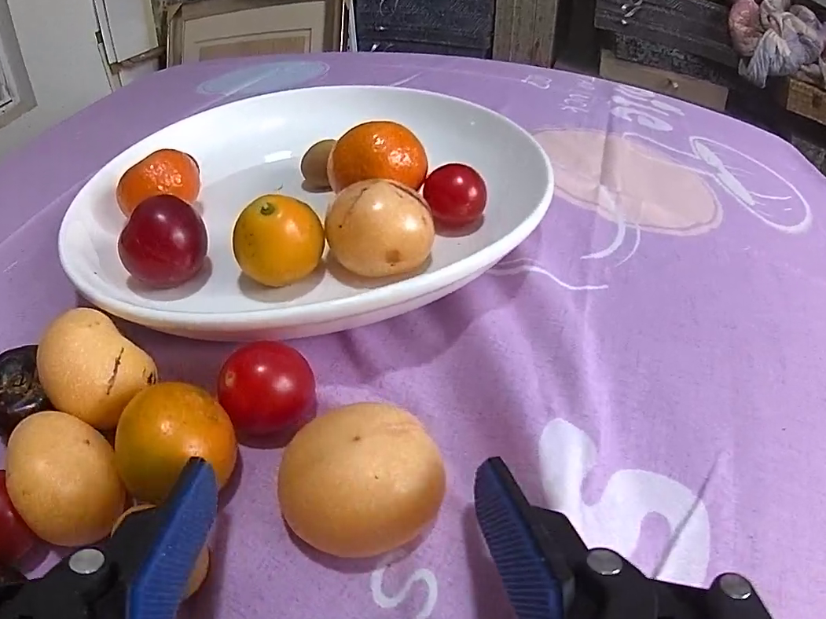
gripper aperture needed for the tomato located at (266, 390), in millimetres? ~31 mm
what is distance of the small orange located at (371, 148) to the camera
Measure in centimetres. ~20.7 cm
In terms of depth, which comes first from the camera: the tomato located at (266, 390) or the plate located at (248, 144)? The tomato
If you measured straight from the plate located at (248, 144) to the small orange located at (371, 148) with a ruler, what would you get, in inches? ~5.6 in
